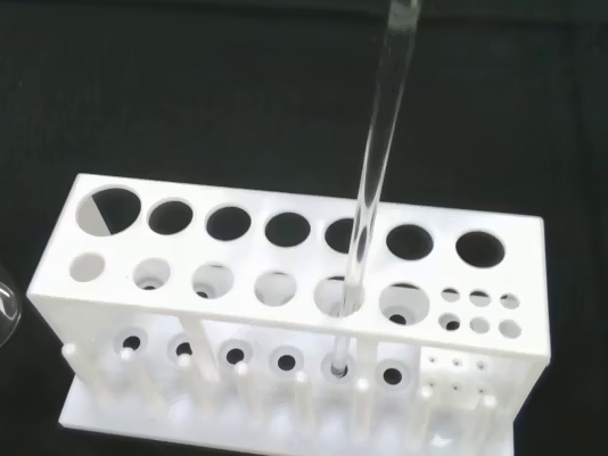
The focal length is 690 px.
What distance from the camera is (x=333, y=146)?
1.534 ft

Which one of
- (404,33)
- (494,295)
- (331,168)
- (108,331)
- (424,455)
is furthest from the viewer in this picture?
(331,168)

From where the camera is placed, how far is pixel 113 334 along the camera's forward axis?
15.20 inches

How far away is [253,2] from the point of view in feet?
1.817

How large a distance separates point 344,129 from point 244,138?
69 mm

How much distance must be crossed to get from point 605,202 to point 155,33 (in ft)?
1.131

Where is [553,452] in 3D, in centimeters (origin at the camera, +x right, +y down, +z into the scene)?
(12.4, 11.1, 35.0)

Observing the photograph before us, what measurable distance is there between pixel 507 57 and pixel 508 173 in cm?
10.9

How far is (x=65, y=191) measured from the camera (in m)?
0.453

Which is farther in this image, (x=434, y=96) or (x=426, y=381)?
(x=434, y=96)

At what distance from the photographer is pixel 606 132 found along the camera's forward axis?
0.466 metres

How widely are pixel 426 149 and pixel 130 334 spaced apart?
223 mm

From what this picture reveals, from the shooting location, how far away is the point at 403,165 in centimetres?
45.6

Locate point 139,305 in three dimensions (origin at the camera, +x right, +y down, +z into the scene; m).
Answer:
(-0.072, 0.034, 0.304)

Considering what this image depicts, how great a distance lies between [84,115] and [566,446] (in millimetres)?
369

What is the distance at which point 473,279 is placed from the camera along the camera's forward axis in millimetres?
306

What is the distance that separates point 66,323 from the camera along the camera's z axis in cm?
33.0

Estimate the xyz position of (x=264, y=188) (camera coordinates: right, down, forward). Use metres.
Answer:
(-0.025, -0.026, 0.449)

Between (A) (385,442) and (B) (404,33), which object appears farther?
(A) (385,442)

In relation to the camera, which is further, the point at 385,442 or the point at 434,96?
the point at 434,96

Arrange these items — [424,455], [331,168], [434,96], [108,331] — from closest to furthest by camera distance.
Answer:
[424,455], [108,331], [331,168], [434,96]

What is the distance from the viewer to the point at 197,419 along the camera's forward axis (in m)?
0.359
